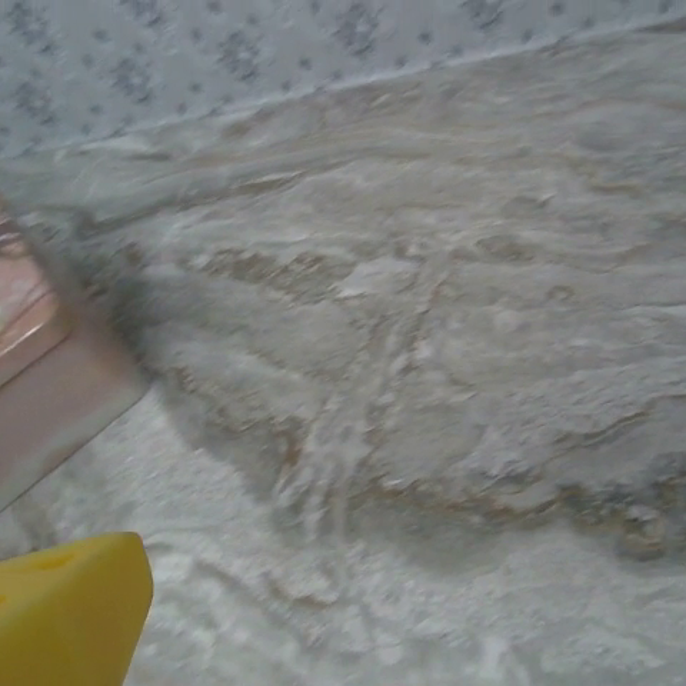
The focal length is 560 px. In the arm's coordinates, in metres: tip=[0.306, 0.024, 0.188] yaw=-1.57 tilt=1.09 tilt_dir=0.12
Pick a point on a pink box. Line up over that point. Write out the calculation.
Pink box: pixel (47, 378)
Where the gripper would land: (520, 669)
Gap right in the picture ~ -0.237 m
Gap up in the picture ~ 0.143 m
Picture right, in the arm's axes = (cos(yaw), sin(yaw)) = (cos(-1.57), sin(-1.57)) = (0.001, -1.000)
Picture up, in the arm's axes = (-sin(yaw), cos(yaw)) = (1.000, 0.001)
Move = gap right * picture right + gap up * picture up = -0.237 * (0.001, -1.000) + 0.143 * (1.000, 0.001) = (0.143, 0.237) m
Target = tip + move = (0.306, 0.024) + (0.143, 0.237) = (0.449, 0.261) m
Length of the move = sqrt(0.143**2 + 0.237**2) = 0.277 m
Lined up already (within 0.02 m)? 0.277 >= 0.02, so no
